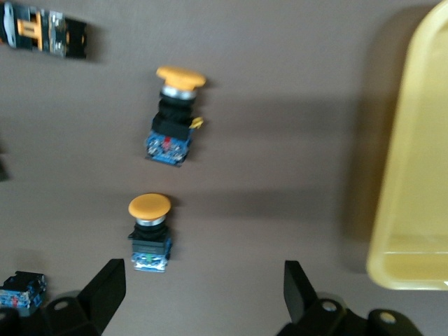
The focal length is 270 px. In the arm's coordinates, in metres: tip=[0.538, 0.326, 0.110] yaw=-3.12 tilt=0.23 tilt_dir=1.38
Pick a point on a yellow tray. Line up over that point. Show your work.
Yellow tray: at (420, 175)
Spot straight below the gripper: (219, 189)
Offset right in the image ≈ 0.192 m
Offset up in the image ≈ 0.017 m
Image right, in the arm's axes = (cos(yaw), sin(yaw)) = (cos(-3.12), sin(-3.12)) = (-1.000, -0.022)
Image up, in the arm's axes = (-sin(yaw), cos(yaw)) = (0.022, -1.000)
Move = offset right × image right + offset up × image up = 0.192 × (-1.000, -0.022) + 0.017 × (0.022, -1.000) = (-0.192, -0.021) m
New position = tip + move = (0.538, 0.326) + (-0.192, -0.021) = (0.346, 0.305) m
Distance to move = √((-0.192)² + (-0.021)²) = 0.193 m
Lined up to begin with (within 0.02 m)? 0.193 ≥ 0.02, so no
